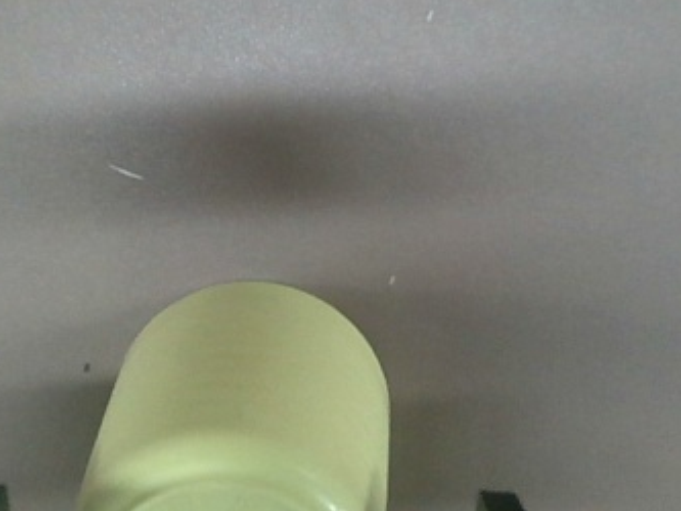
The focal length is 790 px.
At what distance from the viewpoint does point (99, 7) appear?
7.85 inches

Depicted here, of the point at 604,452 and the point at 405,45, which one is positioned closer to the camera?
the point at 405,45

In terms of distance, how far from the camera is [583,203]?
0.705 ft

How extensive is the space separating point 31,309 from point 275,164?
0.077m

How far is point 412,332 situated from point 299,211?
0.148 feet

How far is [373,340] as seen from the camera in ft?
0.718

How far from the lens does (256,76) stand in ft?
0.671

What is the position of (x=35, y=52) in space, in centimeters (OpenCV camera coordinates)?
(-8.0, -5.3, 20.1)

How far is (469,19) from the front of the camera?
0.205 m

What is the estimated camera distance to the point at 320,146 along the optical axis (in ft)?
0.685

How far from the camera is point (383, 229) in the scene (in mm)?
213

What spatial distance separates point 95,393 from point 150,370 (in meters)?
0.059

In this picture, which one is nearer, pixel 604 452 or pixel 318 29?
pixel 318 29

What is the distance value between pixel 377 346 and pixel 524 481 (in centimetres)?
5.8

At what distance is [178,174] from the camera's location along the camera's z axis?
208 mm

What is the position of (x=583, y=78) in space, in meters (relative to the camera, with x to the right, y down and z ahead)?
(0.064, -0.047, 0.209)

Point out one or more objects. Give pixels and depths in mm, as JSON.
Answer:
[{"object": "yellow cup", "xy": [234, 497], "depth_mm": 135}]
